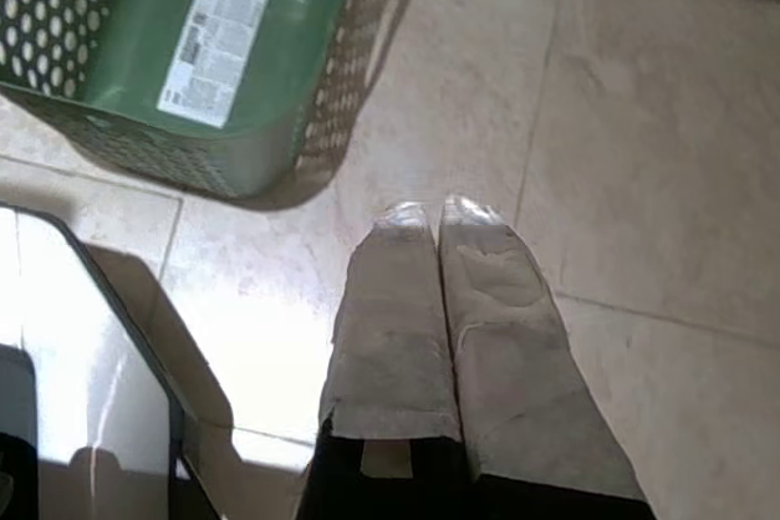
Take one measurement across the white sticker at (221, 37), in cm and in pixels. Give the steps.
Real span ≈ 7.2 cm
Edge pixels: (184, 24), (251, 47)
Span in the image = √((251 − 184)² + (47 − 24)²) = 71 px
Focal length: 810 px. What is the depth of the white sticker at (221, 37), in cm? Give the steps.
Distance = focal length × real span ÷ span in the image = 810 × 7.2 ÷ 71 = 82.1 cm
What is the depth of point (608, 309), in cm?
81.5
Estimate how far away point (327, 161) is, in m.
0.810
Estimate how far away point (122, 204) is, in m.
0.782
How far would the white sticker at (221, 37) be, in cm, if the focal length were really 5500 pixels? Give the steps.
Distance = focal length × real span ÷ span in the image = 5500 × 7.2 ÷ 71 = 557.7 cm
